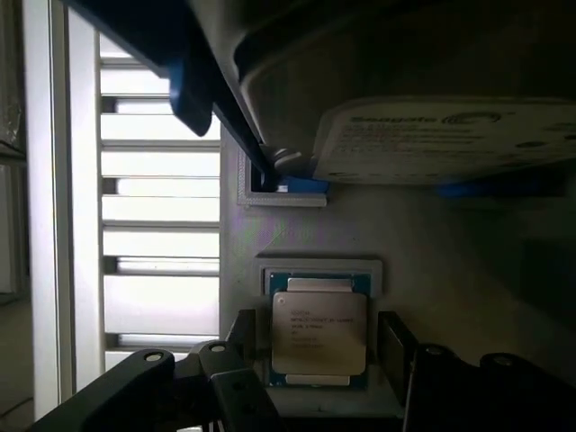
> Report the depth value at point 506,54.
The estimated depth of point 506,54 from the camera is 0.035 m.
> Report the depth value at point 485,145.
The estimated depth of point 485,145 from the camera is 0.070 m.
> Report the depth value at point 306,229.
The estimated depth of point 306,229 from the camera is 0.167 m.
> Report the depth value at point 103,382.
The estimated depth of point 103,382 from the camera is 0.084 m.
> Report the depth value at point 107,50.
The estimated depth of point 107,50 from the camera is 0.174 m.
